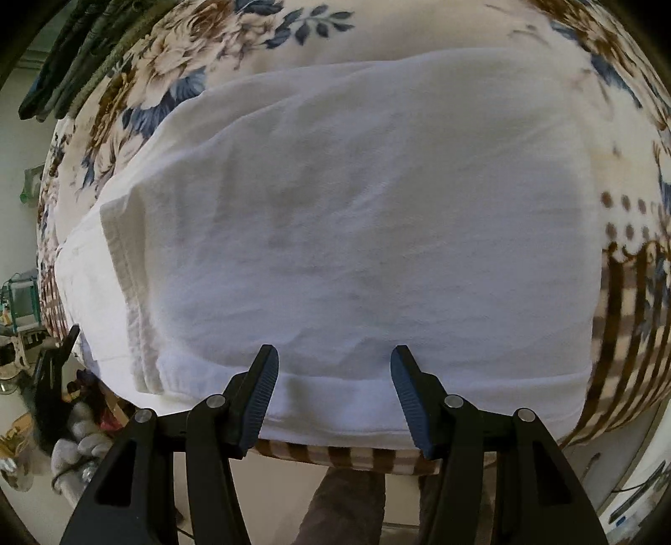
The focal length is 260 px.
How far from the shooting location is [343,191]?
0.125 meters

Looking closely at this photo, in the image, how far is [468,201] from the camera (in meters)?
0.108

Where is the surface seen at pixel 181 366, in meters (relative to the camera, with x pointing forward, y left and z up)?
(0.173, 0.122, -0.066)

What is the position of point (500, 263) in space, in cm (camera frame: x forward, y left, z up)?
(10.7, -8.2, 1.0)

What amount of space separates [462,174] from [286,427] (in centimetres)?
18.2

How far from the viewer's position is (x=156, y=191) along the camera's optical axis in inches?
6.39

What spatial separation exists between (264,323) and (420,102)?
15.2 cm

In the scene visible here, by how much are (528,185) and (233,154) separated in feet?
0.554

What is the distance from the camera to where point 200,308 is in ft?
0.523

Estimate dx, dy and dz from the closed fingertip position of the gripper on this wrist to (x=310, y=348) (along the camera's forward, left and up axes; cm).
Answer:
(0.9, 1.4, 0.1)

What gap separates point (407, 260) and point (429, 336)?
3.9 centimetres

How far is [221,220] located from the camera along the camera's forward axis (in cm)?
14.9

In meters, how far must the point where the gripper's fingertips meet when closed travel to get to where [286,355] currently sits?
0.032

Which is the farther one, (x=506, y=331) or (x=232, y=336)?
(x=232, y=336)

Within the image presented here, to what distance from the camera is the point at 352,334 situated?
0.433 feet

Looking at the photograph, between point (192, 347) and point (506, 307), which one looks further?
point (192, 347)

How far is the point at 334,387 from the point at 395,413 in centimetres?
3.8

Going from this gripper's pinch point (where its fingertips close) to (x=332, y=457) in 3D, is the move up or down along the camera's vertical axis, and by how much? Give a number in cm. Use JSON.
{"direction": "down", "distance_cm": 8.9}

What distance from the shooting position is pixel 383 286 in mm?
125

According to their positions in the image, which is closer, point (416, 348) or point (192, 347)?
point (416, 348)

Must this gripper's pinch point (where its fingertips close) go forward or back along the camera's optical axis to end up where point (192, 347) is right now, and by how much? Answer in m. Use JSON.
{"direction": "forward", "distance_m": 0.040}

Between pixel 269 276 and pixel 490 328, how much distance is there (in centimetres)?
12.3

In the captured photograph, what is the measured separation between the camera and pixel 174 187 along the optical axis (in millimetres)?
157

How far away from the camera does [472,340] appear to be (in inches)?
4.43

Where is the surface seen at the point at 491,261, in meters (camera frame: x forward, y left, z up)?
(0.108, -0.077, 0.011)
